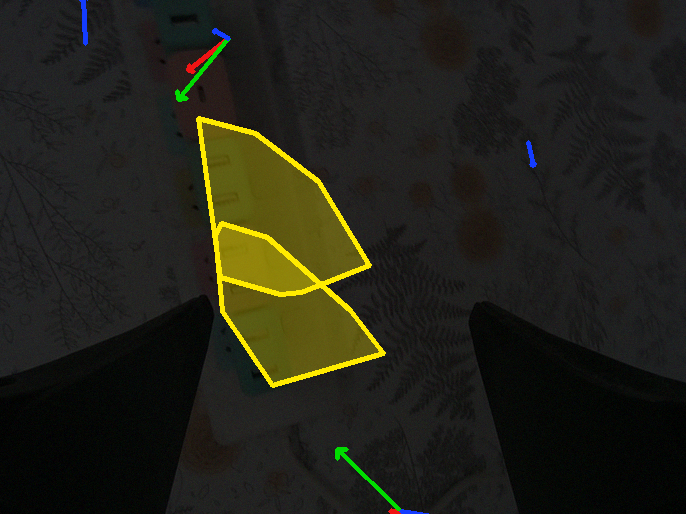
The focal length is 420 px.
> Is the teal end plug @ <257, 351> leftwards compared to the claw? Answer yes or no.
Yes.
